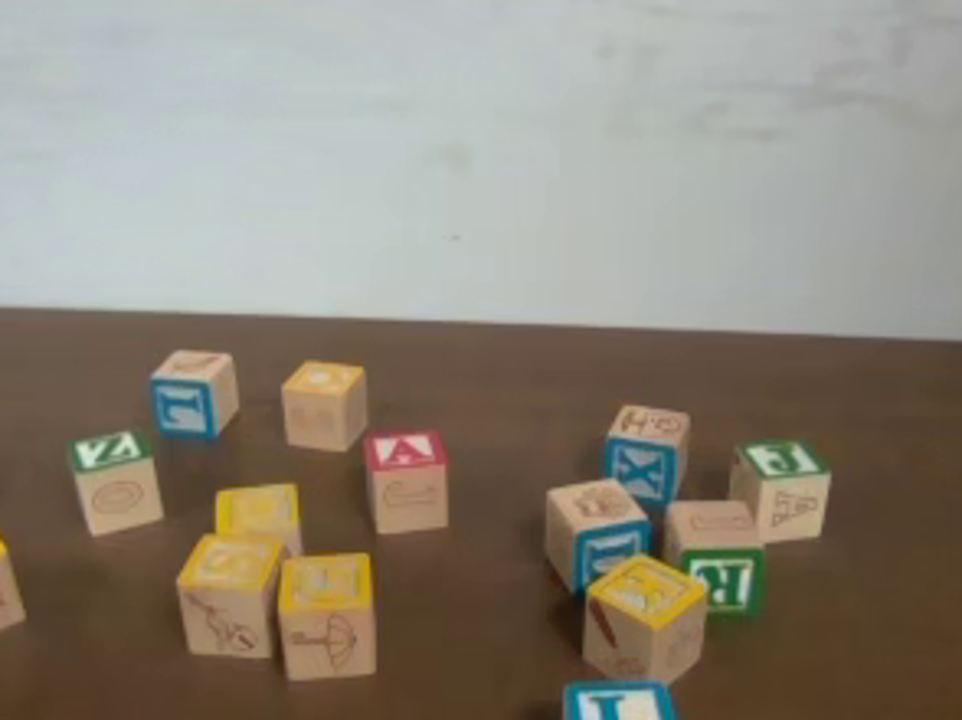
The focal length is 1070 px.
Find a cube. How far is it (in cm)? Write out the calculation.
Position in the image: (322, 600)
Edge pixels: (323, 559), (330, 676)
Apparent size = √((330 − 323)² + (676 − 559)²) = 117 px
Actual size ≈ 4.0 cm
Depth = focal length × actual size / apparent size = 1070 × 4.0 / 117 = 36.6 cm
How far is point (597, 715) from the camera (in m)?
0.304
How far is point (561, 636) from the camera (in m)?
0.385
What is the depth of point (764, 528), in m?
0.434
